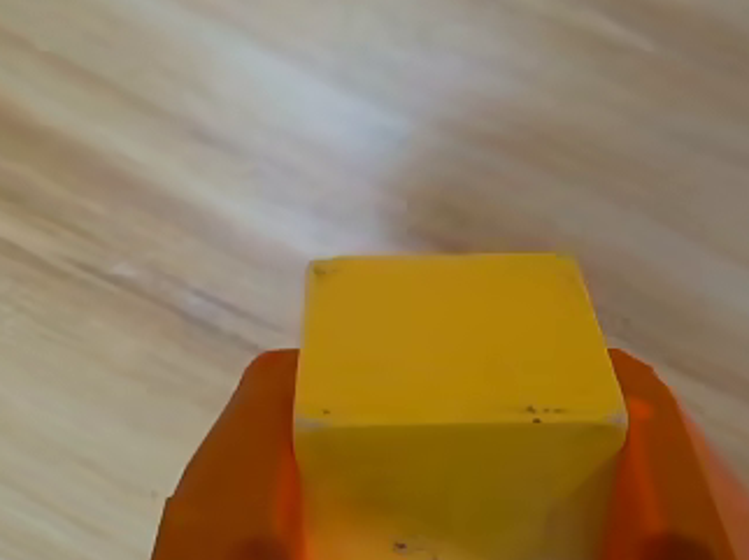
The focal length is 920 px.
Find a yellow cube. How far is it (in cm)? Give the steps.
Position in the image: (461, 403)
Edge pixels: (294, 432), (624, 425)
Apparent size = √((624 − 294)² + (432 − 425)²) = 330 px
Physical size ≈ 4.2 cm
Depth = focal length × physical size ÷ apparent size = 920 × 4.2 ÷ 330 = 11.7 cm
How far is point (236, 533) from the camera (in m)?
0.104
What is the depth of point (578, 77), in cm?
18.5
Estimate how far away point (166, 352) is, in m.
0.220
